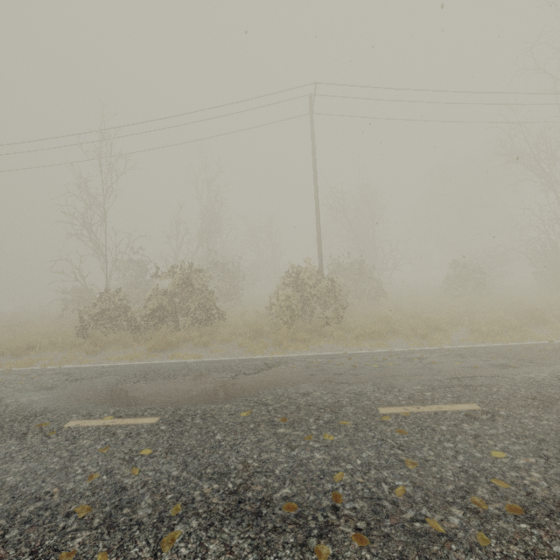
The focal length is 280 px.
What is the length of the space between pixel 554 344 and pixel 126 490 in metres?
9.98

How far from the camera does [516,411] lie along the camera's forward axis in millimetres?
4055

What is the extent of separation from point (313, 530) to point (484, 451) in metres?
2.27

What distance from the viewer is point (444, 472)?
2.99 m

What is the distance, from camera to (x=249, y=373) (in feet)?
21.3

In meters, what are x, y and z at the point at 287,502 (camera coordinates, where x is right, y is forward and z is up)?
(0.07, 2.71, -2.15)

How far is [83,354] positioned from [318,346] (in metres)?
8.55

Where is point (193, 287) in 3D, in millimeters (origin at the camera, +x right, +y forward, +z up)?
(-3732, 12125, -322)

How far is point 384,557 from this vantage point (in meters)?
2.18

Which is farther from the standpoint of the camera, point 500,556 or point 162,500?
point 162,500

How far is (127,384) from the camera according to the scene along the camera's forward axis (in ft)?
20.4

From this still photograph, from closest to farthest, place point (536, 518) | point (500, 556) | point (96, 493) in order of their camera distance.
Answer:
point (500, 556), point (536, 518), point (96, 493)

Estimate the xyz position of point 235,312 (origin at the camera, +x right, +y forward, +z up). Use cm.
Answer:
(-258, 1638, -192)

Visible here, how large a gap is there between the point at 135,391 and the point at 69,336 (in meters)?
9.52

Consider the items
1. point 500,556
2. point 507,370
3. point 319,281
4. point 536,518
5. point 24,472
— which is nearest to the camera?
point 500,556

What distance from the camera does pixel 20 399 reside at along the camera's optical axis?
570 centimetres

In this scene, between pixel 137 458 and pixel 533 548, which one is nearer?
pixel 533 548

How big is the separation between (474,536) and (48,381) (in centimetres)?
856

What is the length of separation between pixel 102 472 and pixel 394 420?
3.81m

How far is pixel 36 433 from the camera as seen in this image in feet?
14.1

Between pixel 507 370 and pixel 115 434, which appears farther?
pixel 507 370

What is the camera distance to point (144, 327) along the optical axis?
1265cm

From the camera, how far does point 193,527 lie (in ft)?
8.32
